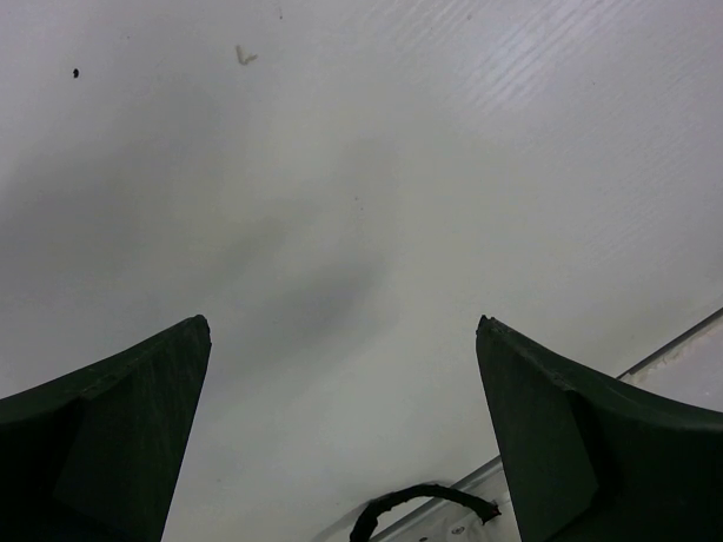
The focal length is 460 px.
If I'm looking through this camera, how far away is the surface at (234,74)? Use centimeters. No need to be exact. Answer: approximately 17 cm
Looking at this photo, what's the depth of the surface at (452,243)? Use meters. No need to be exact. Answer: approximately 0.23 m
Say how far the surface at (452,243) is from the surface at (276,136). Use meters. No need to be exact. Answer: approximately 0.10 m
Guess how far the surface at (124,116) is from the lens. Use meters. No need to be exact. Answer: approximately 0.17 m
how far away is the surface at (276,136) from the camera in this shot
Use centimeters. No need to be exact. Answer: approximately 19 cm
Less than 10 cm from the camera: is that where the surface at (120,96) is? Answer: no
